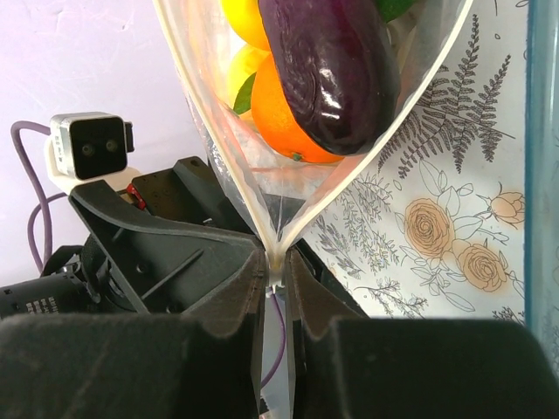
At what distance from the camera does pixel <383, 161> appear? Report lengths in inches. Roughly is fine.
10
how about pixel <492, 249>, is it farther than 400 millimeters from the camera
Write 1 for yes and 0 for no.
0
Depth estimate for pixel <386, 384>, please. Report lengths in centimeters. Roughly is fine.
3
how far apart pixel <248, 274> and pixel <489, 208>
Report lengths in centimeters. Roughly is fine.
14
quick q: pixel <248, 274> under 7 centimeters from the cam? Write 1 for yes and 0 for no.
0
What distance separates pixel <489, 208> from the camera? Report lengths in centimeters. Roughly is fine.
18
